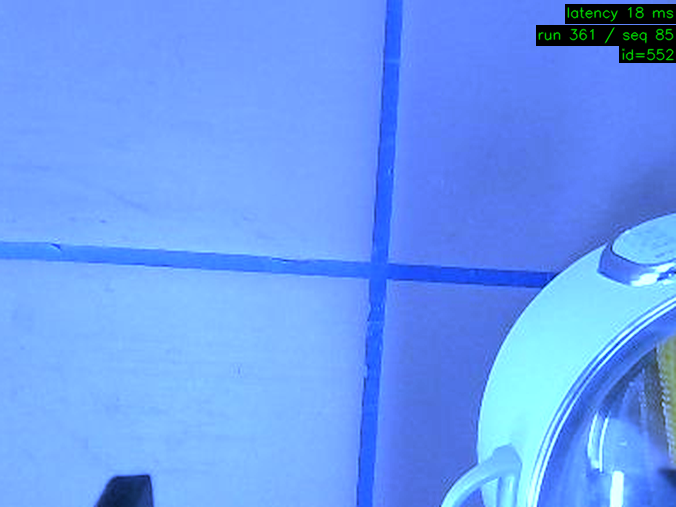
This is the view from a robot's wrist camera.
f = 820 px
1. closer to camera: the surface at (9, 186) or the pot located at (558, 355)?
The nearer to the camera, of the surface at (9, 186) and the pot located at (558, 355), is the pot located at (558, 355).
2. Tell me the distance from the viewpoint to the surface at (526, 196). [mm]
The distance between the lens and the surface at (526, 196) is 467 millimetres.
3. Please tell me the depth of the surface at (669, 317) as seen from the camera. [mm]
The surface at (669, 317) lies at roughly 348 millimetres from the camera.
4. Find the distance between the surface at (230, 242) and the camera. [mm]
The surface at (230, 242) sits 473 millimetres from the camera.
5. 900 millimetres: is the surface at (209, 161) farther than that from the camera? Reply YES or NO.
NO.
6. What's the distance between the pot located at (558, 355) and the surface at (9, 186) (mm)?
Measured in 3D, the distance from the pot located at (558, 355) to the surface at (9, 186) is 317 millimetres.
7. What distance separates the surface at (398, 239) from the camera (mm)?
Along the camera's viewing axis, the surface at (398, 239) is 471 millimetres out.
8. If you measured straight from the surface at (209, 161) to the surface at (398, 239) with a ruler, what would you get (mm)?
Going straight from the surface at (209, 161) to the surface at (398, 239) covers 118 millimetres.
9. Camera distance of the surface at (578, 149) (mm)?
The scene depth at the surface at (578, 149) is 462 millimetres.
